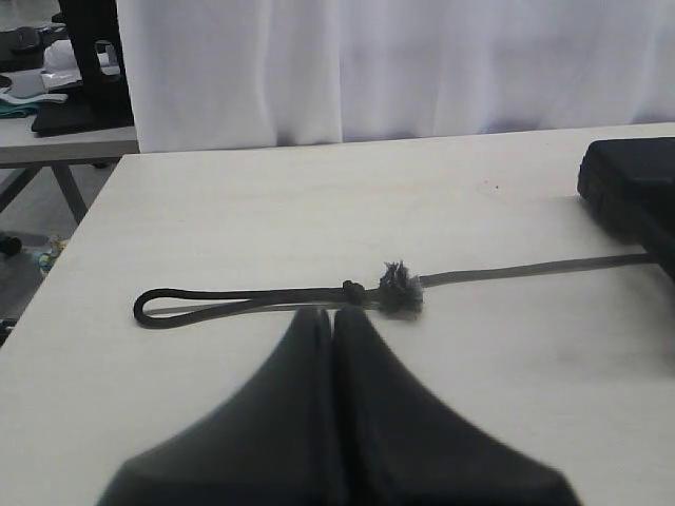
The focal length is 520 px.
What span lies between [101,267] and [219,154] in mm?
249

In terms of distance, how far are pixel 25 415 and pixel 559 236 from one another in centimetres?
44.9

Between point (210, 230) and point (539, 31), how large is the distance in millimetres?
467

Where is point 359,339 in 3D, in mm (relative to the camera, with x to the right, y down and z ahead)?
(4, 21, 97)

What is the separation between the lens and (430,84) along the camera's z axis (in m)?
0.669

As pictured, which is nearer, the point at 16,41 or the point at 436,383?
the point at 436,383

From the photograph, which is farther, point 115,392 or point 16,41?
point 16,41

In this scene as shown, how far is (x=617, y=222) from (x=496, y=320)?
0.517ft

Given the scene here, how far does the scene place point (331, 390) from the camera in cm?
10.3

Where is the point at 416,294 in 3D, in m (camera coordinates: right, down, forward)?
(0.064, 0.052, 0.411)

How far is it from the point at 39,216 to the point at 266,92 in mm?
1540

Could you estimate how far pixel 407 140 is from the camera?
27.47 inches

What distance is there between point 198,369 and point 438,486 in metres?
0.331

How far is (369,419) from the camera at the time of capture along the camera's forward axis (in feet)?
0.230

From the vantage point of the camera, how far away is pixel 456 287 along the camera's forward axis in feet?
1.403

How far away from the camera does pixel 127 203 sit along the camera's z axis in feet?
1.841

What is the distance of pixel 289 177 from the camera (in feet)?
1.990

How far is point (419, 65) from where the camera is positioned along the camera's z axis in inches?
25.65

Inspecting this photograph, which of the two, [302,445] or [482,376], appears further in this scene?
[482,376]

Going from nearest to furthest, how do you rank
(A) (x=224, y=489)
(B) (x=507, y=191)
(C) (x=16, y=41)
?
(A) (x=224, y=489), (B) (x=507, y=191), (C) (x=16, y=41)

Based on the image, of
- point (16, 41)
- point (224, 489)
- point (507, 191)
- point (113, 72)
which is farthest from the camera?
point (16, 41)

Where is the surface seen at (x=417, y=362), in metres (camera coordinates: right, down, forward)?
(0.056, 0.092, 0.359)

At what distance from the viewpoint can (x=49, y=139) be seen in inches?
30.04
